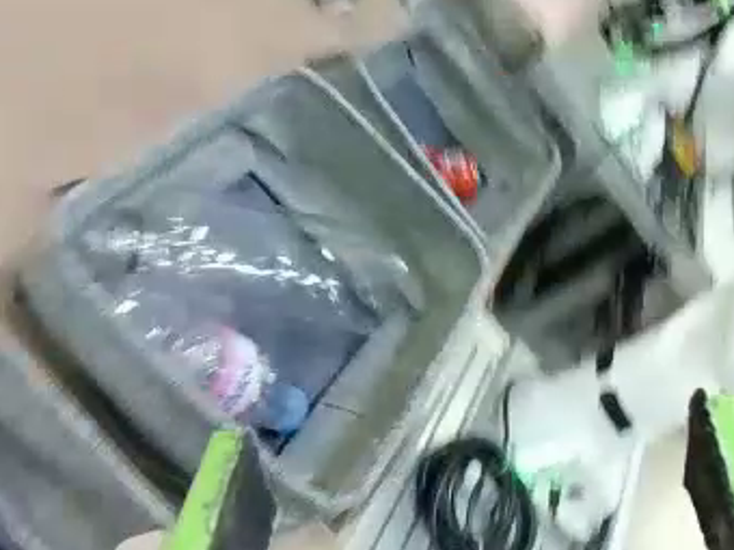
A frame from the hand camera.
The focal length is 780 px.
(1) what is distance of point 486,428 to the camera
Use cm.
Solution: 92.3 cm.
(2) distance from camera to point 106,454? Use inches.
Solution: 13.4 in.
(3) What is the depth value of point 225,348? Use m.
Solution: 0.451 m.
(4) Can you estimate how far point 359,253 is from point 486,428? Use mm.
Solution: 379 mm.
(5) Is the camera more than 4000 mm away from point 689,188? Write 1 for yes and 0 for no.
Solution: 0
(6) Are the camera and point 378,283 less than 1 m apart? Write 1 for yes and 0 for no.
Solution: 1
